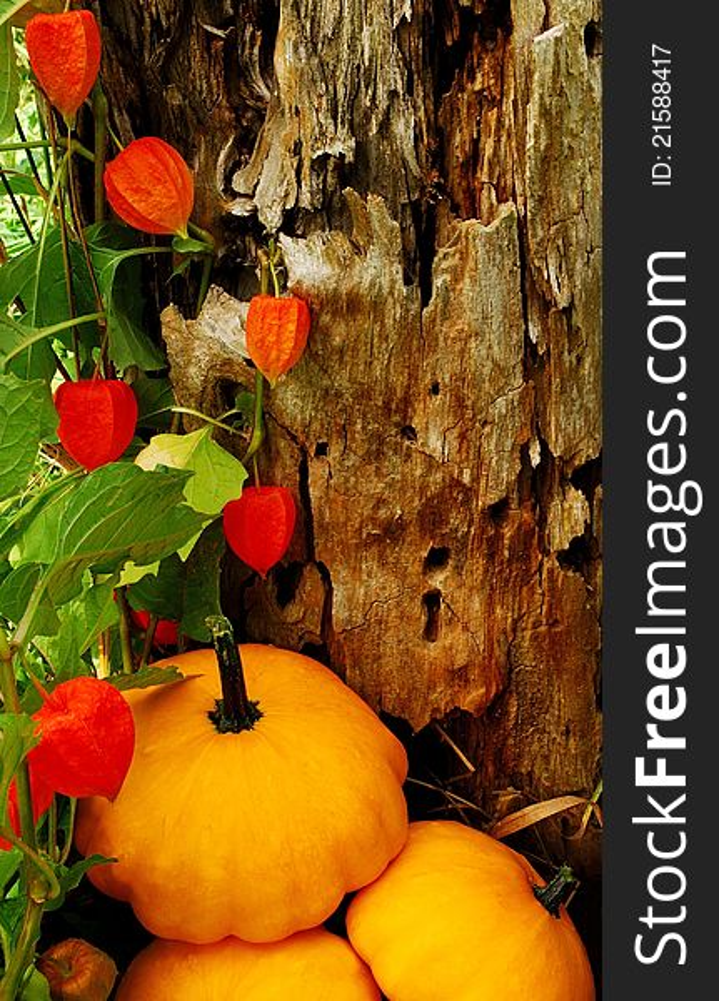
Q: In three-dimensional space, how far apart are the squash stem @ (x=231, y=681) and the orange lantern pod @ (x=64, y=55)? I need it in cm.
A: 32.9
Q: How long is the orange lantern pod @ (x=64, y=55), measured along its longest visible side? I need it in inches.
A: 2.1
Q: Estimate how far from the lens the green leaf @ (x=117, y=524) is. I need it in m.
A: 0.951
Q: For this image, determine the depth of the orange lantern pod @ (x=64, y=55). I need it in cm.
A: 103.1
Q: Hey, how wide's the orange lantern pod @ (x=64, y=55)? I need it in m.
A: 0.035
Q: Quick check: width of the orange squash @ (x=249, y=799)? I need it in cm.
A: 16.8
